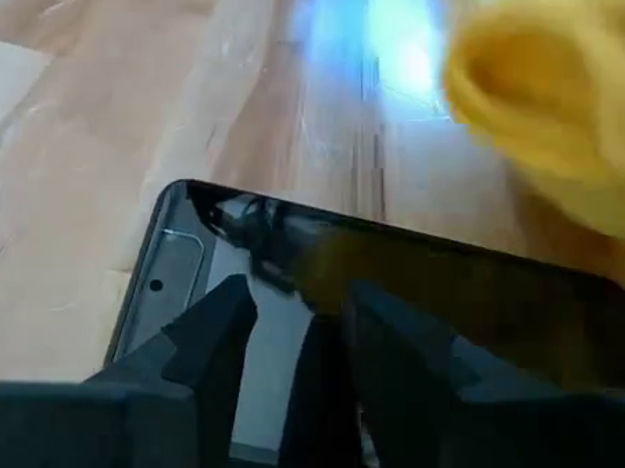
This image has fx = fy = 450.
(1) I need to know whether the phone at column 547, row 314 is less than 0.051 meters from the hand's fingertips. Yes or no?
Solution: no
